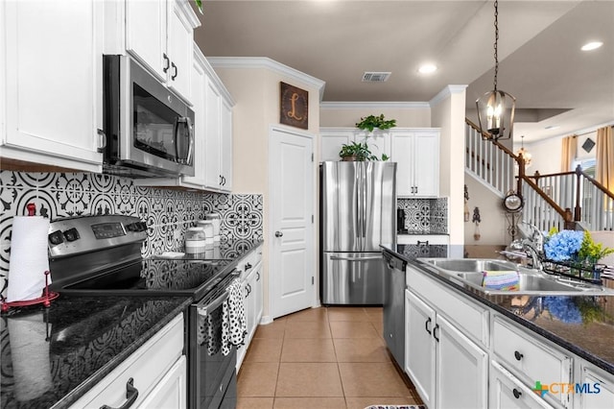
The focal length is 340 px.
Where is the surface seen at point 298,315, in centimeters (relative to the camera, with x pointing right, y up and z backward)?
(-9, -127, -388)

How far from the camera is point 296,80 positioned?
13.0 ft

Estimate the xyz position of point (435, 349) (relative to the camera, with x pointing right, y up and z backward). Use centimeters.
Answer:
(69, -78, -183)

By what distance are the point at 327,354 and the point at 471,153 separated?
4.39m

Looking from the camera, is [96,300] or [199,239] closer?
[96,300]

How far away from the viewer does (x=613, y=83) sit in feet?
15.6

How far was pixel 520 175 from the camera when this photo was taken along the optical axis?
5520 millimetres

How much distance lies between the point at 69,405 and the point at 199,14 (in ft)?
9.64

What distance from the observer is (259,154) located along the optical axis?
3.61 metres

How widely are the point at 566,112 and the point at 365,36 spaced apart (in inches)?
220

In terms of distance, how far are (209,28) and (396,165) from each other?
2.61m

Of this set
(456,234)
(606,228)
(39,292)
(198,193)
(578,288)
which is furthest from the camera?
(606,228)

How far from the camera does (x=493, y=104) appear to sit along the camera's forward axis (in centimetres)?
240

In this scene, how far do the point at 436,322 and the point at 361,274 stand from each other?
2389 mm

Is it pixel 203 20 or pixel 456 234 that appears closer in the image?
pixel 203 20

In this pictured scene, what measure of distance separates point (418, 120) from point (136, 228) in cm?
429

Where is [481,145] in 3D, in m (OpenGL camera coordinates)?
(2.86, 0.97, -5.57)

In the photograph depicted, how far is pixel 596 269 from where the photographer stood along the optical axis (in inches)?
62.8

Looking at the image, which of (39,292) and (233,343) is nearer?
(39,292)

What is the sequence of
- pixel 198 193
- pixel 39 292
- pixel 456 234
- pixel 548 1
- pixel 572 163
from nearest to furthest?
pixel 39 292
pixel 548 1
pixel 198 193
pixel 456 234
pixel 572 163

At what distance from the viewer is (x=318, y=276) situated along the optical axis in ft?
14.1

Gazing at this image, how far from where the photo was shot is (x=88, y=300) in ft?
4.00

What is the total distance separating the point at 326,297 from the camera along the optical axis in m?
4.21
